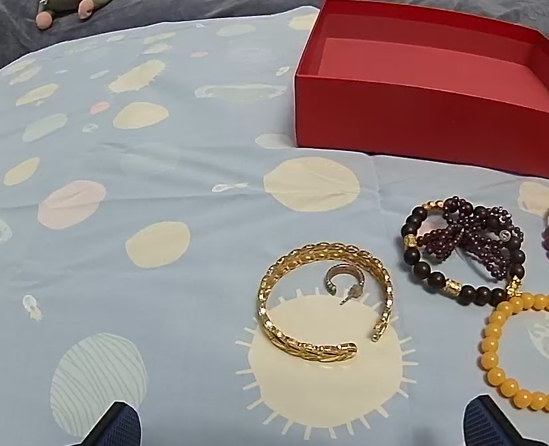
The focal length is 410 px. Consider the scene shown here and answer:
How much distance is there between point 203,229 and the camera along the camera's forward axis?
0.210 m

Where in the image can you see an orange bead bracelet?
(540, 354)

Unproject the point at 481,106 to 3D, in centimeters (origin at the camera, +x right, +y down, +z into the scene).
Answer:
(11.8, -7.2, 21.0)

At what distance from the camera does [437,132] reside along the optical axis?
0.755ft

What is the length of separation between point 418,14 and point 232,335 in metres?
0.392

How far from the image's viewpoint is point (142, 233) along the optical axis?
21.2 cm

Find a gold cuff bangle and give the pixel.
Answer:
[290,317]

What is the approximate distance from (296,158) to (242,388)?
0.149m

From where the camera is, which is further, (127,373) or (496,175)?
(496,175)

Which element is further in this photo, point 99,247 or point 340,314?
point 99,247

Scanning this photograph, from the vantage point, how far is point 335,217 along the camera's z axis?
0.691ft

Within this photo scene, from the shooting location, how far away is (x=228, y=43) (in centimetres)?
43.3

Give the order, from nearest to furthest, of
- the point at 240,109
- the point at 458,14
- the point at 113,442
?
the point at 113,442
the point at 240,109
the point at 458,14

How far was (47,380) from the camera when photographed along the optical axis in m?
0.150

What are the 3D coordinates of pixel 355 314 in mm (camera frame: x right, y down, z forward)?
(34, 38, 168)

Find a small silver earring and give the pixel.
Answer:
(343, 280)

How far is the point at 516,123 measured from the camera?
0.211 m

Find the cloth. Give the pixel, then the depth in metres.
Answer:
(100,248), 0.207 metres

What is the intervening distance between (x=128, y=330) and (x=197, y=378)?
0.136 feet

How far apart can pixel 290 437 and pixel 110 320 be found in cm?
9.7

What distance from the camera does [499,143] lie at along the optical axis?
22.4cm
